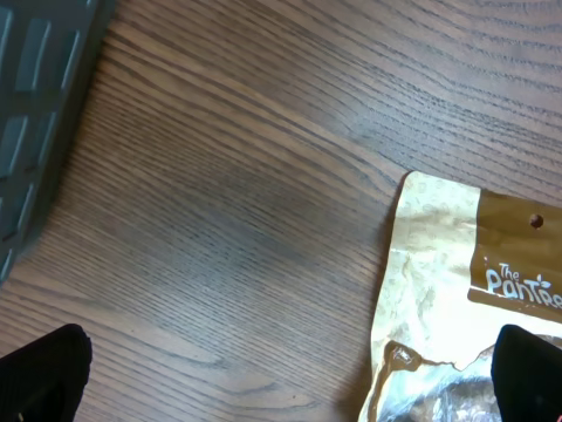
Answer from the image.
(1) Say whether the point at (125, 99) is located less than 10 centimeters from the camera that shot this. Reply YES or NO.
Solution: NO
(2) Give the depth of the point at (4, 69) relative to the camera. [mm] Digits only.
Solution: 125
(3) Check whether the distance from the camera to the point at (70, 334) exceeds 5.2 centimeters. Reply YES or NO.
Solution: YES
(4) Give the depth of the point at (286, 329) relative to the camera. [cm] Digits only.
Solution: 24.5
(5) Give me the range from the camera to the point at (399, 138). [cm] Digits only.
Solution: 20.9
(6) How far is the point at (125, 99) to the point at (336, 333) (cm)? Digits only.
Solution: 18.9
